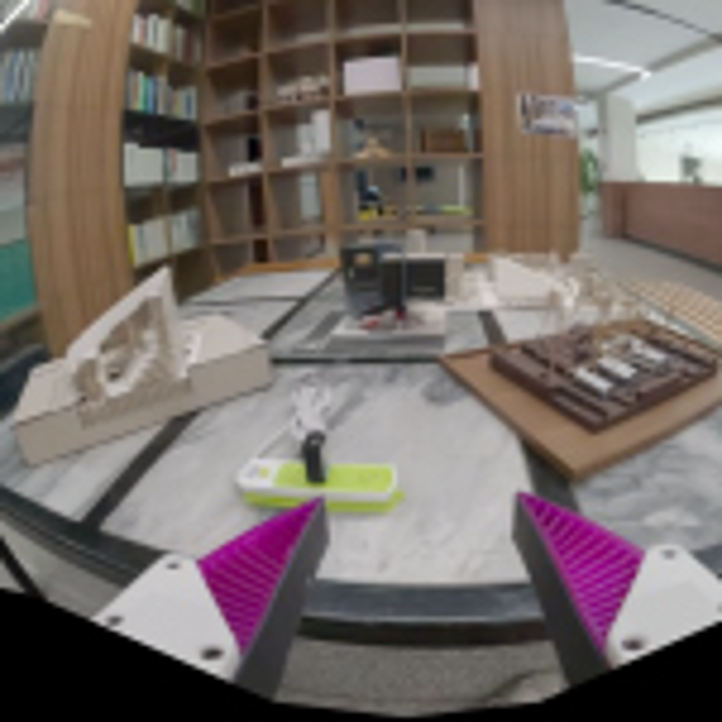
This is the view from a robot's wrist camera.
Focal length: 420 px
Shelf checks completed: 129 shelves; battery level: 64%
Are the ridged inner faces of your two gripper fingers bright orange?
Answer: No, the ridged inner faces of the gripper fingers are magenta.
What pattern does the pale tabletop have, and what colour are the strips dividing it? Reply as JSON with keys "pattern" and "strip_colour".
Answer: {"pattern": "marbled", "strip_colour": "black"}
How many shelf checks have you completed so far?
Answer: I have completed checks on 129 shelves.
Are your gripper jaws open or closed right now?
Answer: Open, with nothing between the tips
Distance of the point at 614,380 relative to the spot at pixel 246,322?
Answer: ~40.5 in
